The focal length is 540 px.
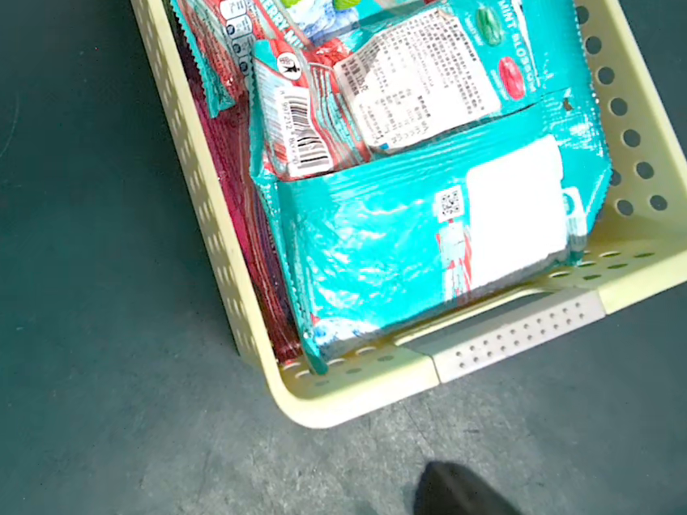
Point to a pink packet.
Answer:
[236, 185]

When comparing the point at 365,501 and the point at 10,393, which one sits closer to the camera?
the point at 10,393

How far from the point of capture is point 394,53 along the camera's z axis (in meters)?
0.25

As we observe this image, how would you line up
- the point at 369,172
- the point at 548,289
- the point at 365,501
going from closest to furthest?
the point at 369,172 < the point at 548,289 < the point at 365,501

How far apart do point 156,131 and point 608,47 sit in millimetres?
217

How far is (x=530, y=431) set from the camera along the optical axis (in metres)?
0.35

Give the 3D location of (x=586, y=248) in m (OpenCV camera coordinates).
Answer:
(0.114, -0.007, 0.330)

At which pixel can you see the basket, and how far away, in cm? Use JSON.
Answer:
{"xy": [659, 237], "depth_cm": 30.9}

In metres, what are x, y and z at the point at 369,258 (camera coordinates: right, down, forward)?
(0.008, 0.000, 0.241)

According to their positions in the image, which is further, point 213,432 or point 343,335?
point 213,432

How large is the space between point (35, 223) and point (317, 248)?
0.14 m

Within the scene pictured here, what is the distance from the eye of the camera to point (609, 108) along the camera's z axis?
1.007ft

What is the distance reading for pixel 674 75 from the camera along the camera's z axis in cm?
41.3

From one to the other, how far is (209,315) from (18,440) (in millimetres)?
110

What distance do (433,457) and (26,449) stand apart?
21.0cm

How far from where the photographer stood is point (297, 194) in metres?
0.23

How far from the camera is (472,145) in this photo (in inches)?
10.18

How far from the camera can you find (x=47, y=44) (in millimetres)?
252

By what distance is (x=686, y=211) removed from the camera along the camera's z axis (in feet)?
0.98
